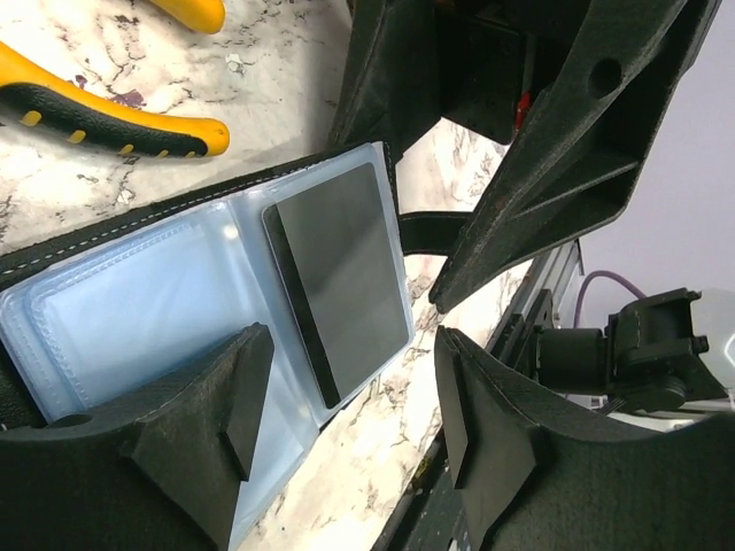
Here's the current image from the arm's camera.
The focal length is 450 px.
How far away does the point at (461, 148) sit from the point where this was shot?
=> 33.3 centimetres
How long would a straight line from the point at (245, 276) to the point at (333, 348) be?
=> 5.0 centimetres
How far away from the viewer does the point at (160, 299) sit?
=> 11.7 centimetres
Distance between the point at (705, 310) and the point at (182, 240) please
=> 37.6 centimetres
